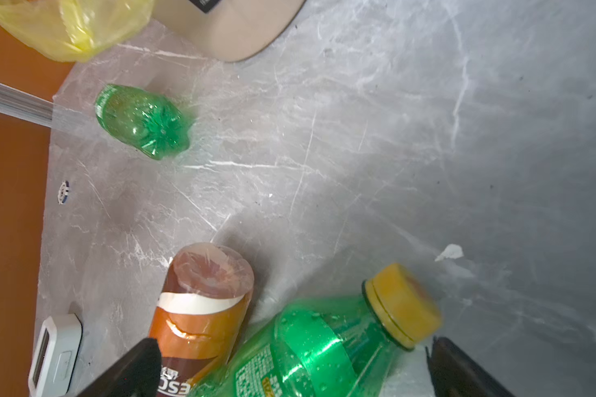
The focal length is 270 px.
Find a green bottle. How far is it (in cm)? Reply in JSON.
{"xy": [138, 116], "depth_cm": 25.1}
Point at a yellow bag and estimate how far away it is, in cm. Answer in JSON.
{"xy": [95, 11], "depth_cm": 15.3}
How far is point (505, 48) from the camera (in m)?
0.143
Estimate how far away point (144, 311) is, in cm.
28.8
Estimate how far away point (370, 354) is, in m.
0.114
